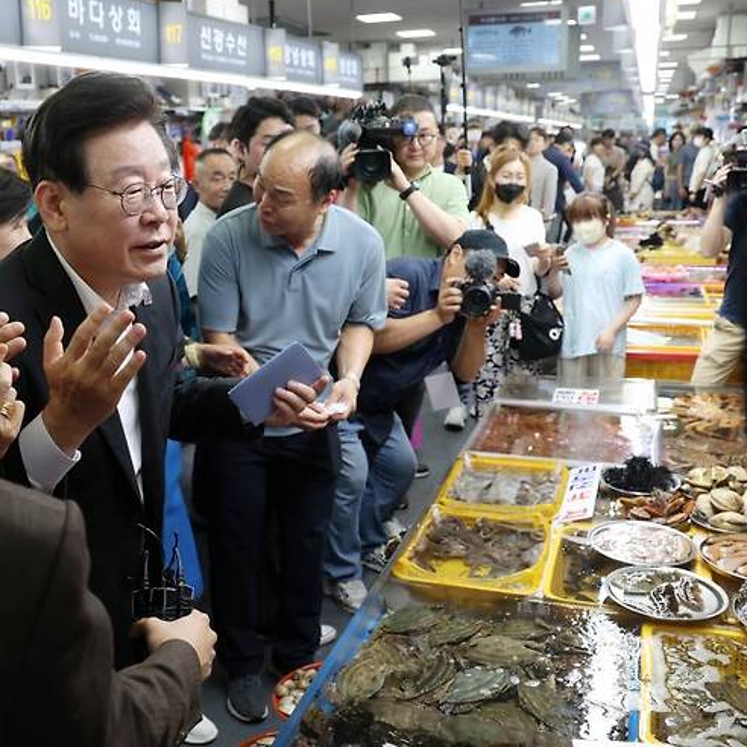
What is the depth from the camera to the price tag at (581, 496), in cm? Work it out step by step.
Edges: (588, 464), (573, 522)
True size across the view ≈ 19.0 cm
Apparent size = √((588 − 573)² + (522 − 464)²) = 60 px
Focal length ≈ 900 px
Depth = focal length × true size / apparent size = 900 × 19.0 / 60 = 285.0 cm
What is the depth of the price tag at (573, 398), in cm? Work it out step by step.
Edges: (552, 396), (599, 398)
True size across the view ≈ 19.9 cm
Apparent size = √((599 − 552)² + (398 − 396)²) = 47 px
Depth = focal length × true size / apparent size = 900 × 19.9 / 47 = 381.1 cm
